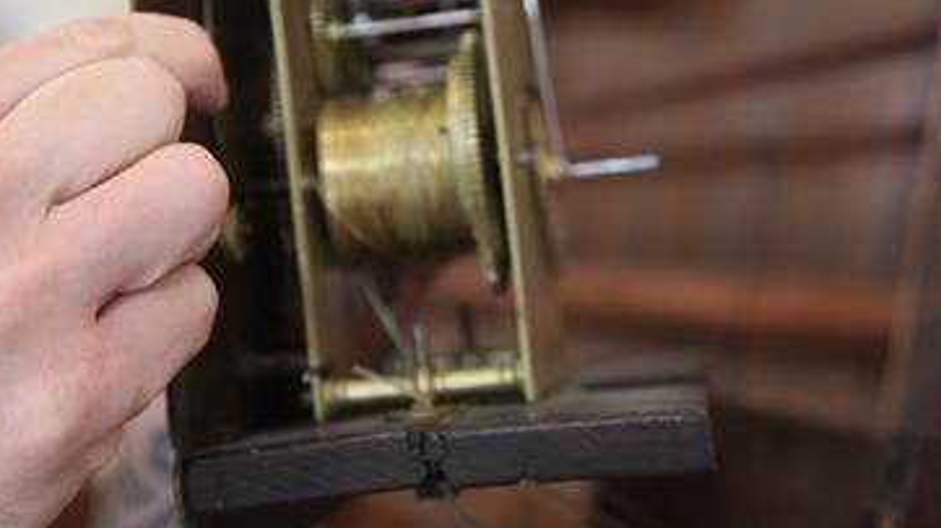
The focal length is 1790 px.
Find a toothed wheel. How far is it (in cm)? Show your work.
Location: (476, 157)
Edges: (464, 35), (492, 287)
Size in the image = sqrt((492 - 464)^2 + (287 - 35)^2) = 254 px
True size: about 6.2 cm
Distance = focal length * true size / size in the image = 1790 * 6.2 / 254 = 43.7 cm
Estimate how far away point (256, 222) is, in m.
0.46
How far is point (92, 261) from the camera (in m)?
0.36
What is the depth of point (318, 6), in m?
0.46
